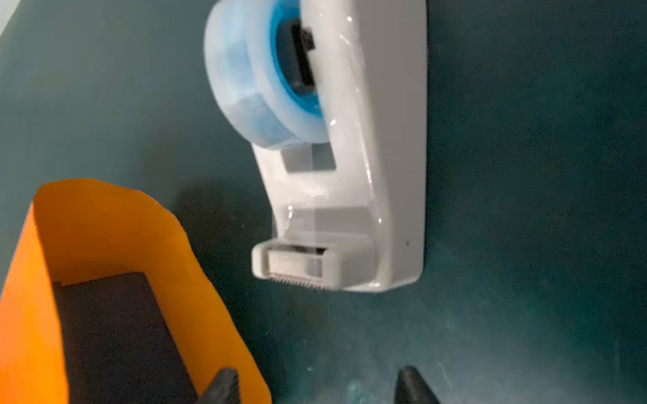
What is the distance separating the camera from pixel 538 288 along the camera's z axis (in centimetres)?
12.6

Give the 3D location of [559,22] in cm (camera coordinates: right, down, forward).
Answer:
(7.6, -5.4, 12.0)

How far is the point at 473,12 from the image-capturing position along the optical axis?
0.13 metres

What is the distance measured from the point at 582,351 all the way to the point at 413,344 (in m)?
0.05

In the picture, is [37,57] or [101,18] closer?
[101,18]

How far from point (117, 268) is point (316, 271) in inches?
7.12

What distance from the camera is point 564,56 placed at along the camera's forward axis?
12.0cm

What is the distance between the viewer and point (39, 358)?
160 millimetres

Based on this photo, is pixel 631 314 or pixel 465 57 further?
pixel 465 57

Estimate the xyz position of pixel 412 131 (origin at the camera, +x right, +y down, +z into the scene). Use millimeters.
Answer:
(31, -24, 132)

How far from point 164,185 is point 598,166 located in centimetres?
23.4

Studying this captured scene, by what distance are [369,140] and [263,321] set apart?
0.12m

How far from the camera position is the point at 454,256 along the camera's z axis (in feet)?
0.46

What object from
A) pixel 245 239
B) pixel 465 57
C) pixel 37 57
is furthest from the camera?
pixel 37 57

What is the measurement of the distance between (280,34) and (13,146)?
0.51 m

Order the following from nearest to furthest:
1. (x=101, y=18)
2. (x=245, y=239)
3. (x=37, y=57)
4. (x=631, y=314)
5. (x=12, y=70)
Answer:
1. (x=631, y=314)
2. (x=245, y=239)
3. (x=101, y=18)
4. (x=37, y=57)
5. (x=12, y=70)

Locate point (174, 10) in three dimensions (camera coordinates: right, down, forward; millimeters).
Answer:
(-102, -122, 238)

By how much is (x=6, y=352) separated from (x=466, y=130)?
249mm

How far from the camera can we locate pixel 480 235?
13.6cm

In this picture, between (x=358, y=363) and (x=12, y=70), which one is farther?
(x=12, y=70)

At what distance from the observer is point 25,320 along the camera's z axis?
174mm

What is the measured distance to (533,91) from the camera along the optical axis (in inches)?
4.92

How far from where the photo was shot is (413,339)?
5.93 inches
